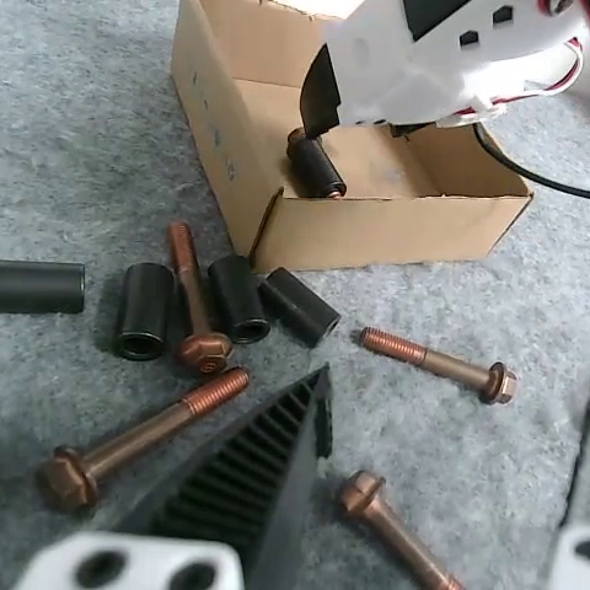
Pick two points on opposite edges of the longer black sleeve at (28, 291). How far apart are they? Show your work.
Physical size ≈ 1.8 cm
Endpoints: (28, 314), (29, 262)
Size in the image = √((29 − 28)² + (314 − 262)²) = 52 px
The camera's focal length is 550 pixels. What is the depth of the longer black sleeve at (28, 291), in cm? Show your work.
Depth = focal length × physical size / size in the image = 550 × 1.8 / 52 = 19.0 cm
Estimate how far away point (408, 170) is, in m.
0.35
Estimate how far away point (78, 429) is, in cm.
18.1
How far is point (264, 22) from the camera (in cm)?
31.7
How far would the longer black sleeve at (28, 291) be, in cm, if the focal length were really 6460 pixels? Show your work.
Depth = focal length × physical size / size in the image = 6460 × 1.8 / 52 = 223.6 cm
